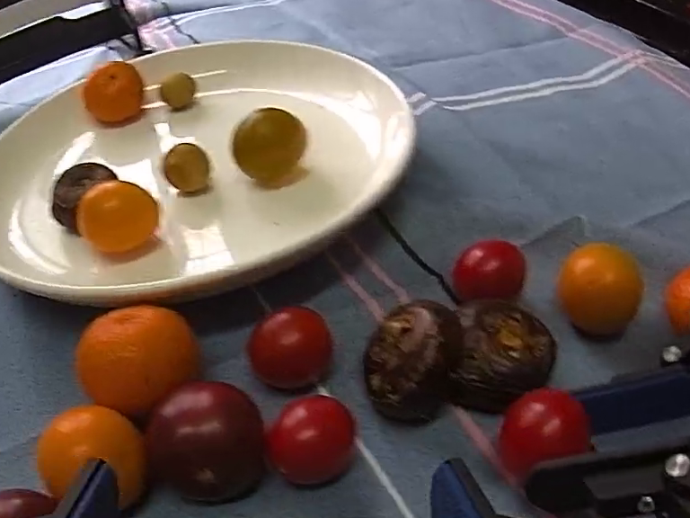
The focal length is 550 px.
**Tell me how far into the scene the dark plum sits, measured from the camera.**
166 millimetres

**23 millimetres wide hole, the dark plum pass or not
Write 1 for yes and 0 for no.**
0

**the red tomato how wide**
29 millimetres

